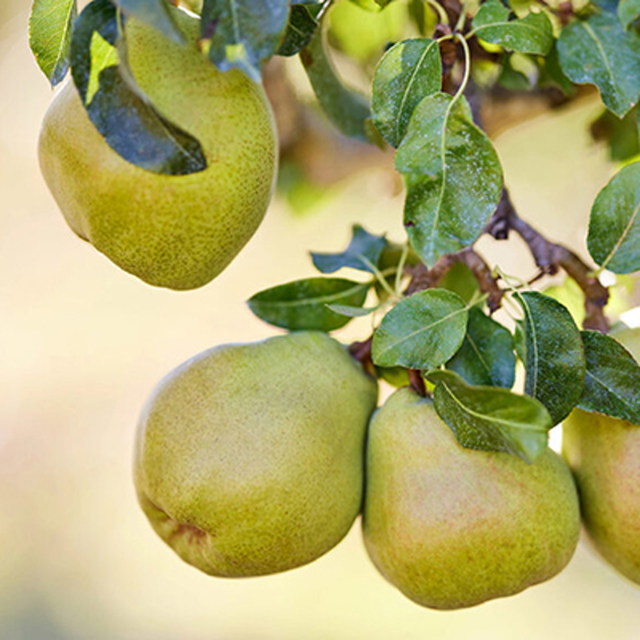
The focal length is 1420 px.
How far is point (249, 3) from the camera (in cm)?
41.2
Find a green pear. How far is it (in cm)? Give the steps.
Position in the image: (156, 201)
Edges: (131, 272), (196, 21)
Span in the image = √((196 − 131)² + (272 − 21)²) = 259 px
True span ≈ 8.5 cm
Distance from the camera = focal length × true span ÷ span in the image = 1420 × 8.5 ÷ 259 = 46.6 cm
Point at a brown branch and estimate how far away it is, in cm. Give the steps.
Position in the image: (553, 260)
Edges: (497, 208), (607, 320)
Span in the image = √((607 − 497)² + (320 − 208)²) = 157 px
True span ≈ 6.2 cm
Distance from the camera = focal length × true span ÷ span in the image = 1420 × 6.2 ÷ 157 = 56.1 cm
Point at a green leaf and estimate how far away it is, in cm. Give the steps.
Position in the image: (447, 178)
Edges: (445, 93), (448, 252)
Span in the image = √((448 − 445)² + (252 − 93)²) = 159 px
True span ≈ 5.0 cm
Distance from the camera = focal length × true span ÷ span in the image = 1420 × 5.0 ÷ 159 = 44.7 cm
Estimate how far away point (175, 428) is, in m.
0.504
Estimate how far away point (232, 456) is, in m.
0.494
